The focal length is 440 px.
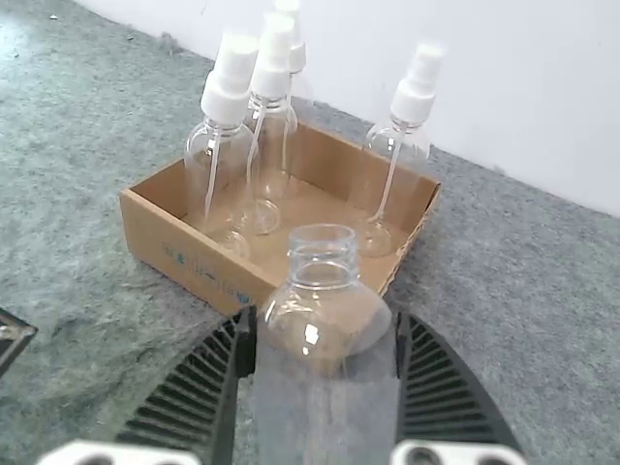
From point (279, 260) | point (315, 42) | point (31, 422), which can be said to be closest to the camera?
point (31, 422)

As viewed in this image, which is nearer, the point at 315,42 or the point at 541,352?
the point at 541,352

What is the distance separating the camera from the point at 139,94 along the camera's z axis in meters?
0.433

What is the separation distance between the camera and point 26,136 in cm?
35.4

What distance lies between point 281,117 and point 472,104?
9.03 inches

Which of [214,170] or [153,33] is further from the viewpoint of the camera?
[153,33]

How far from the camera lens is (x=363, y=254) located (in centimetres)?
31.7

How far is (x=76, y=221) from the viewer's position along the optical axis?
29.7 centimetres

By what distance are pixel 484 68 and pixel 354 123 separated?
0.466 ft

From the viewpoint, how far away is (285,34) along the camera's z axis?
25.1 cm

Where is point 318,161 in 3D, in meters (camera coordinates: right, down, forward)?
(0.000, -0.060, 0.361)

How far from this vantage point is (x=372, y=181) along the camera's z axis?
1.040 ft

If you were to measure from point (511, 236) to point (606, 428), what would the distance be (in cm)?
15.5

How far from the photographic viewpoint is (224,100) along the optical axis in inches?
8.72

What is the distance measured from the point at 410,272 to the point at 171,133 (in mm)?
244

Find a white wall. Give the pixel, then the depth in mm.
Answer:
[543,88], 397 mm

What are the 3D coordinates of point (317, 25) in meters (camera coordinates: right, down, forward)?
(-0.002, -0.219, 0.463)

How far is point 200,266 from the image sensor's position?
24.8cm
